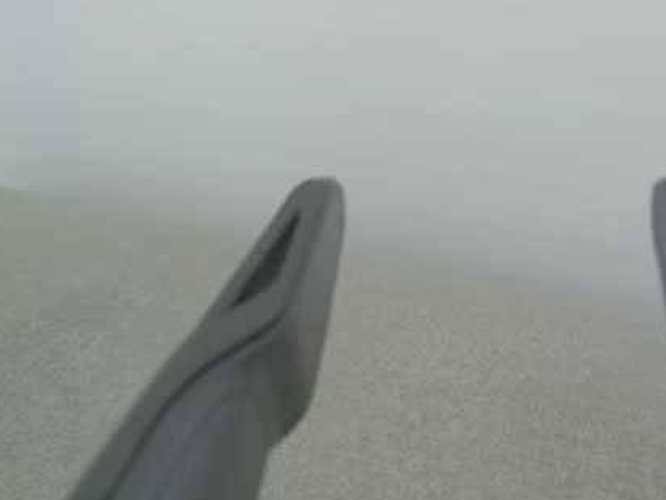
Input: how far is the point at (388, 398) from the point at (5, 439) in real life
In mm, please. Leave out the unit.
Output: 179
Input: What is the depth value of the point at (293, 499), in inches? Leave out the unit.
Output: 14.0
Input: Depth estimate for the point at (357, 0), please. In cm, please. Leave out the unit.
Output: 62.5
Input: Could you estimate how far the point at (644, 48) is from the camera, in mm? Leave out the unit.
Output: 522
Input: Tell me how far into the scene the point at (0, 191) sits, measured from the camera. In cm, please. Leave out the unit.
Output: 68.8
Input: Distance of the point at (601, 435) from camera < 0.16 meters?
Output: no
